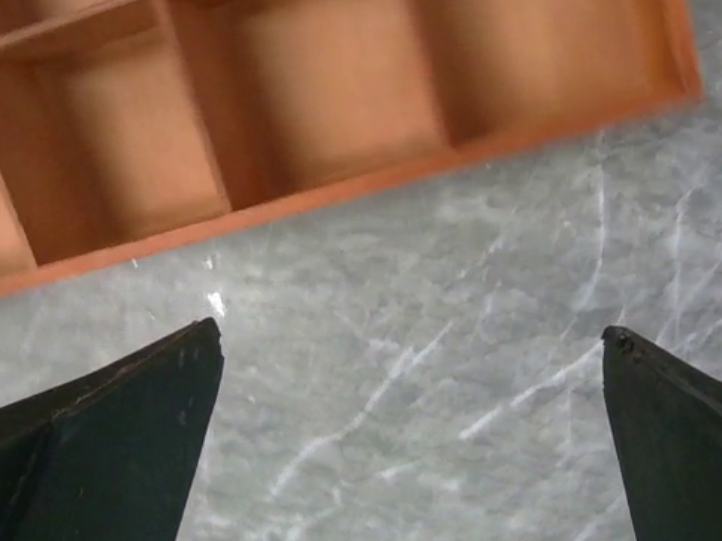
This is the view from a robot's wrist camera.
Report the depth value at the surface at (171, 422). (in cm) About 12.7 cm.
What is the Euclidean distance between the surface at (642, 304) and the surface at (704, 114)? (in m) Just about 0.085 m.
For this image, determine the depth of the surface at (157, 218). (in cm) Somewhere near 30.6 cm.
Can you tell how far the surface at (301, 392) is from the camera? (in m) About 0.316 m from the camera.
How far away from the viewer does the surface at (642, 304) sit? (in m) Approximately 0.277 m.
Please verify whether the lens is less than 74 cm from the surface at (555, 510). Yes.
